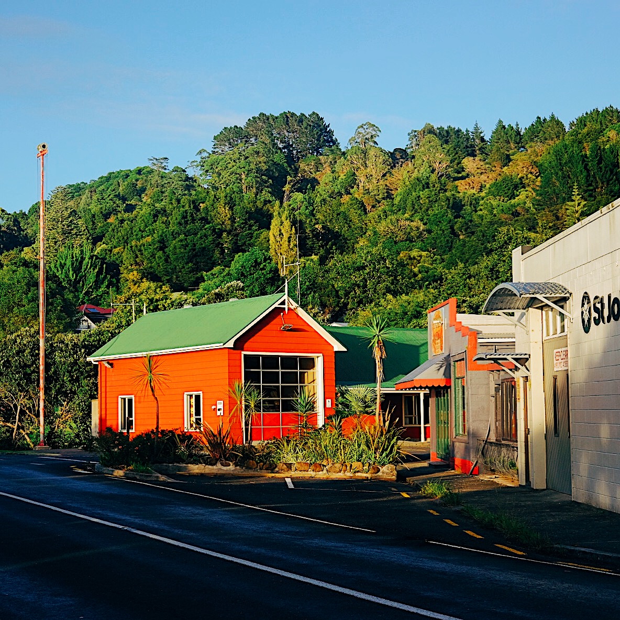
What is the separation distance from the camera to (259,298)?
119 feet

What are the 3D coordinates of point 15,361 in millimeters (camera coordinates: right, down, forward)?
(-14588, 2555, 45312)

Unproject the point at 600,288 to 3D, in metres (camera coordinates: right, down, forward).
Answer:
(5.38, -0.39, 16.92)

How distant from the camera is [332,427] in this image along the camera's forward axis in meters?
26.9

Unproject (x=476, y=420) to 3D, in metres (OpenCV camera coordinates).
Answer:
(4.61, 3.05, 25.28)

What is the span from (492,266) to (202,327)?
44791mm

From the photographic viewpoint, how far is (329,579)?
33.9ft

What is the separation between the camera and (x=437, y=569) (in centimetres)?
1091

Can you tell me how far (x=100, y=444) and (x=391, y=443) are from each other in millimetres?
8725

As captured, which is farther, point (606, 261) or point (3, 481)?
point (3, 481)

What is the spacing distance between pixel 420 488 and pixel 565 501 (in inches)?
174

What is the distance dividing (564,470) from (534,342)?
3077 mm

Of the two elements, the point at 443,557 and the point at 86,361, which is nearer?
the point at 443,557

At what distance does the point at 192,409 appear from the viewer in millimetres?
35125

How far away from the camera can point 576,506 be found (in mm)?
17453

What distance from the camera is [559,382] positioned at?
64.7 ft

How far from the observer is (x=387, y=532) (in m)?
14.7

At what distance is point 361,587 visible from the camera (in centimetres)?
982

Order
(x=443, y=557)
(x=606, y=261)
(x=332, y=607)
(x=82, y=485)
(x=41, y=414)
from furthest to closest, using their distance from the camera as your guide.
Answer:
(x=41, y=414), (x=82, y=485), (x=606, y=261), (x=443, y=557), (x=332, y=607)

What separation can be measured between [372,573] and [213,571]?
6.15ft

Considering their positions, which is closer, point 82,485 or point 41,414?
point 82,485

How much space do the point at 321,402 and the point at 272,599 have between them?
26836mm

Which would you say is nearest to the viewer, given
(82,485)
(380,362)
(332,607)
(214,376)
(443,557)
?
(332,607)
